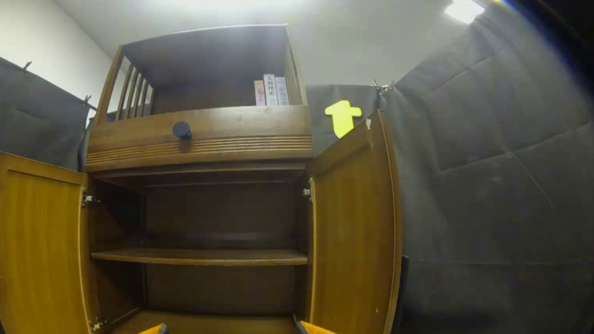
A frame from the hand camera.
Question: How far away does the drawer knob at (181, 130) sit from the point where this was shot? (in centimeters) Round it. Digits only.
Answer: 51

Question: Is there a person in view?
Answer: No, nobody is visible.

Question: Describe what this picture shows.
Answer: A brown wooden cabinet stands with both doors open and empty shelves inside, a few book-like items on top, and dark fabric hanging around it under a white ceiling.

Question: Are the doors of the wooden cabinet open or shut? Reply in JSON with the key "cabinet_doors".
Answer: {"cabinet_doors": "open"}

